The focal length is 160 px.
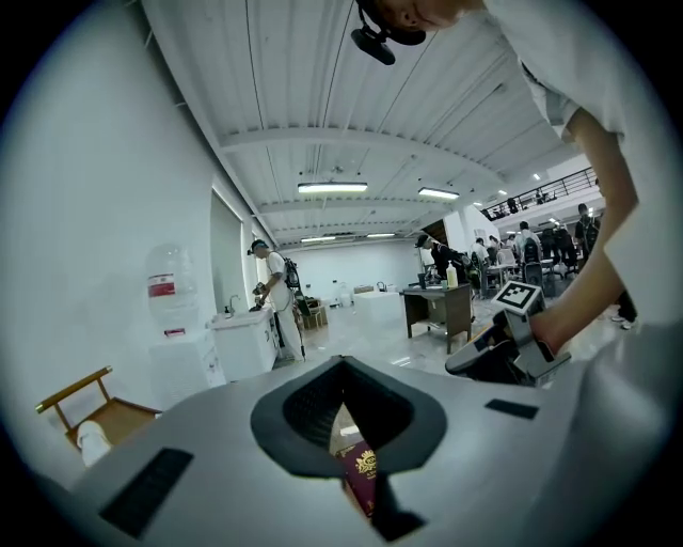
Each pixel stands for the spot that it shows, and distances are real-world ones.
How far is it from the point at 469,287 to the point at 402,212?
346.2cm

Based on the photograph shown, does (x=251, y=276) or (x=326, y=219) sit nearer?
(x=251, y=276)

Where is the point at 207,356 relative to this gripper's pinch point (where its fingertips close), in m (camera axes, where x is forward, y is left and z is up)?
(0.554, 0.702, -0.375)

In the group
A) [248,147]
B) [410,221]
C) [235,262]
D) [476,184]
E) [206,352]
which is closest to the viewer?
[206,352]

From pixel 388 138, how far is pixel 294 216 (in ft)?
9.627

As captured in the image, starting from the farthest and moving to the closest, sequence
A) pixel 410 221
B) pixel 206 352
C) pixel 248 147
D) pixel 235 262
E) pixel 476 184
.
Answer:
pixel 410 221, pixel 476 184, pixel 235 262, pixel 248 147, pixel 206 352

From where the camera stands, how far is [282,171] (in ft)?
7.815

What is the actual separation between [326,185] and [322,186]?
0.057 m

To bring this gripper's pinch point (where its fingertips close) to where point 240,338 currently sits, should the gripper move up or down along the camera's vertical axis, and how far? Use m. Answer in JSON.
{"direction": "down", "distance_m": 0.537}

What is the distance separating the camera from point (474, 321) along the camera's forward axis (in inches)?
90.69

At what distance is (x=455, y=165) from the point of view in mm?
2488

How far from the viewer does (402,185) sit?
3327 mm

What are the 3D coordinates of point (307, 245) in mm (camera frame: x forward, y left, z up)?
(4717, 924, 900)

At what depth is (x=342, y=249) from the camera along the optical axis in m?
4.829

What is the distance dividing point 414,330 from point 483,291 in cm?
278.5

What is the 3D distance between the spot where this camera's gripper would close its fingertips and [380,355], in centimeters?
219.5

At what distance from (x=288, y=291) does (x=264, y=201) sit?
245.7 centimetres

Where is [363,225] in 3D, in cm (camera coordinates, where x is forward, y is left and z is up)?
(478.2, -74.2, 150.9)

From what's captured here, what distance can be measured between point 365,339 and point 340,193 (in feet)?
10.206

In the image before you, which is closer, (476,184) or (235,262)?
(235,262)

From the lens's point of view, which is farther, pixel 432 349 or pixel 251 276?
pixel 251 276

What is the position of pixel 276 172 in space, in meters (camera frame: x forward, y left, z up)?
(2.379, 1.050, 1.746)

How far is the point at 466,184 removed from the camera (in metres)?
3.194

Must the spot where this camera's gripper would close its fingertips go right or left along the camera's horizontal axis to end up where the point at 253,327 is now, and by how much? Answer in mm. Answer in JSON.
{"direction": "left", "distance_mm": 803}

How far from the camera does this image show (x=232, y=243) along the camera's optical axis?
2.582m

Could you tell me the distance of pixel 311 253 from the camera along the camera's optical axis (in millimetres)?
4708

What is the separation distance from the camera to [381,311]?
11.555 ft
